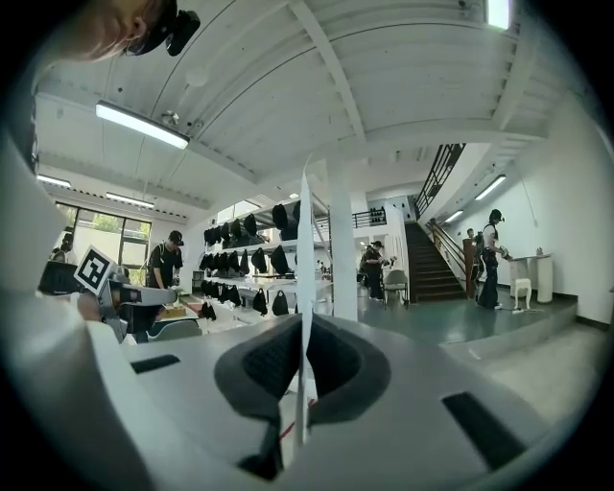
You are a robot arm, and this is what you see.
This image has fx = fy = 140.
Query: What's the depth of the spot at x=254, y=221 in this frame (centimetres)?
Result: 156.2 centimetres
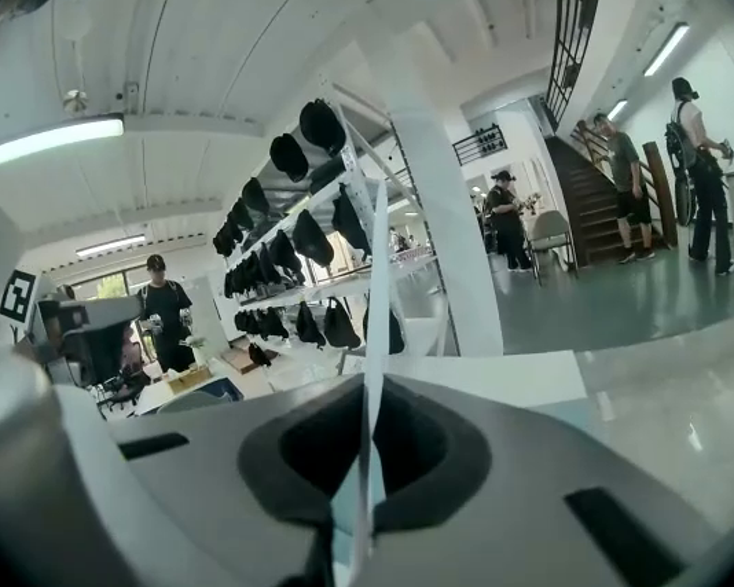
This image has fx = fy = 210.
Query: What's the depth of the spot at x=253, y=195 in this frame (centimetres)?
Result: 106.2 centimetres
